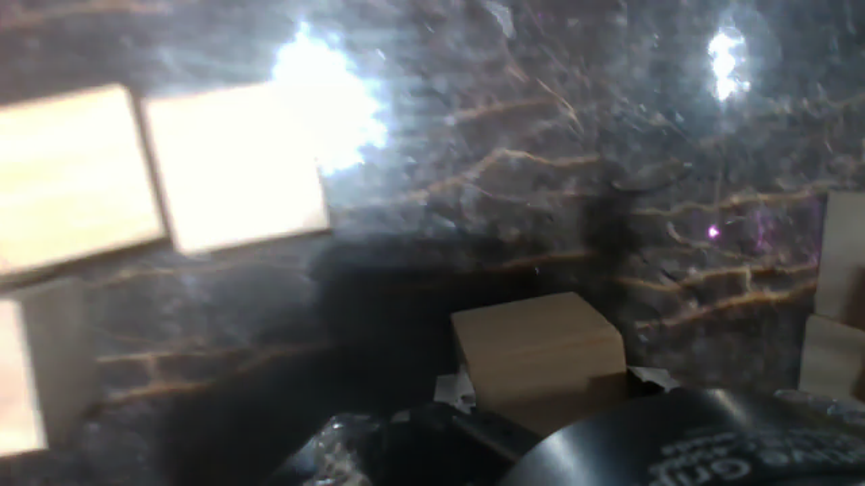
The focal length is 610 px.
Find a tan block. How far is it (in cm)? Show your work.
Pixel: (49, 390)
Edges: (50, 282), (50, 446)
Size in the image = 446 - 282 = 164 px
Physical size ≈ 5.4 cm
Depth = focal length × physical size / size in the image = 610 × 5.4 / 164 = 20.1 cm
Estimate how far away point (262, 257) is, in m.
0.243
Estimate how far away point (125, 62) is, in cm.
22.8
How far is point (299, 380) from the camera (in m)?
0.250
